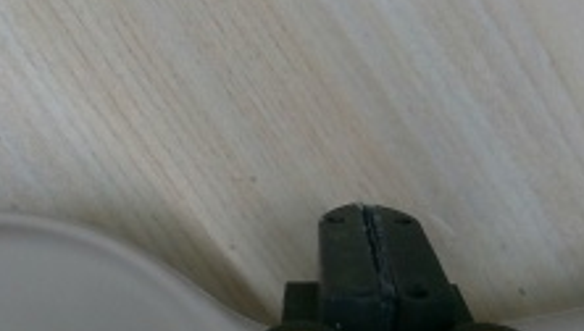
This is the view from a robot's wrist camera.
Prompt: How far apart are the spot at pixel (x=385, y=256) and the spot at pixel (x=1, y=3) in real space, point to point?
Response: Roughly 3.5 inches.

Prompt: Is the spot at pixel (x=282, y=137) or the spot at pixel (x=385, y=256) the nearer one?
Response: The spot at pixel (x=385, y=256).

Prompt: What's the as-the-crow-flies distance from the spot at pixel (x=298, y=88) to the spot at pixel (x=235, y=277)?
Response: Roughly 1.6 inches.

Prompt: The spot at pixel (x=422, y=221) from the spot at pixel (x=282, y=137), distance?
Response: Roughly 1.3 inches.

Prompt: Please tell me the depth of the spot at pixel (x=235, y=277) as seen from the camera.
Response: Roughly 4.4 inches.

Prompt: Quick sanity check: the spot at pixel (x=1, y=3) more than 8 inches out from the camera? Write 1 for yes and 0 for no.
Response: 0

